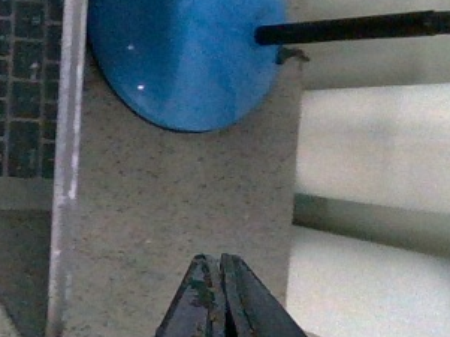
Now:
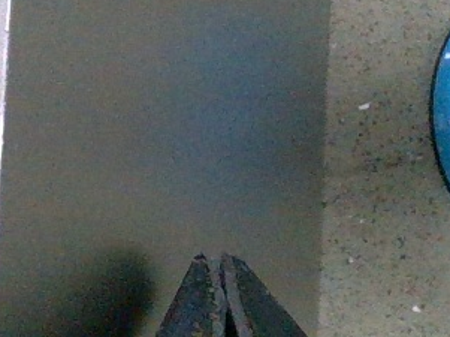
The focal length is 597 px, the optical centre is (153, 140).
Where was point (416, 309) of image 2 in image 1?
hidden
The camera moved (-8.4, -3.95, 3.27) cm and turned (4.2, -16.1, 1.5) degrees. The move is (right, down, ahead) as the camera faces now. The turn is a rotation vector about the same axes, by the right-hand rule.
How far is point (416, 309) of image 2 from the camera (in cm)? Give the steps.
In image 1: hidden, so can't triangulate
Depth by eye ≈ 28.1 cm
